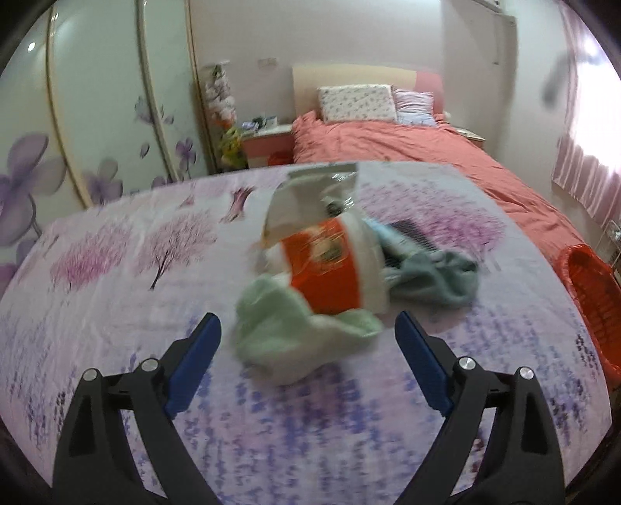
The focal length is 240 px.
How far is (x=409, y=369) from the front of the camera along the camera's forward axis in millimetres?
148

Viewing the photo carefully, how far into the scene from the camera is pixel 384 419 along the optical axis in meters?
0.12

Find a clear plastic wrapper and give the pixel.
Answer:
(311,198)

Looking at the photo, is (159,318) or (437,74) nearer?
(159,318)

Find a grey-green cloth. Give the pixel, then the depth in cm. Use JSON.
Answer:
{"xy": [439, 280], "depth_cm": 17.0}

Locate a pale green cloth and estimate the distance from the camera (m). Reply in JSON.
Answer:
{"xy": [280, 338], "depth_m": 0.143}

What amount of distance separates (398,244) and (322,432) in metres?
0.18

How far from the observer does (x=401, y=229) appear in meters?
0.27

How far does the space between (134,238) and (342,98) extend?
6.331ft

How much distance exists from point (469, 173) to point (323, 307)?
129.8 centimetres

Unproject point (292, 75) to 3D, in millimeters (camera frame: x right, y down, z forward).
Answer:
(-153, -1567, 1657)

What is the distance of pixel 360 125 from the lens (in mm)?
1632

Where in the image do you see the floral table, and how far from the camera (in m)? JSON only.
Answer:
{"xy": [117, 311], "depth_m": 0.190}

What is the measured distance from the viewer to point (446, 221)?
0.28 m

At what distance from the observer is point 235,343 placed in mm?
171

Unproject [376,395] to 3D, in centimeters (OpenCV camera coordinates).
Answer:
(4.5, 9.5, 13.6)

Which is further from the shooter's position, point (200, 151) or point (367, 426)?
point (200, 151)

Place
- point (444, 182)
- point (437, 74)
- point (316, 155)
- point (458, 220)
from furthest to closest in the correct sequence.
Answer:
point (437, 74) → point (316, 155) → point (444, 182) → point (458, 220)

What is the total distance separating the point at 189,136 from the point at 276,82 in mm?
894

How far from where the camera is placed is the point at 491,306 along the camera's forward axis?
17.5cm

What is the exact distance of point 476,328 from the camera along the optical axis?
162 millimetres

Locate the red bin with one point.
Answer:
[590, 295]
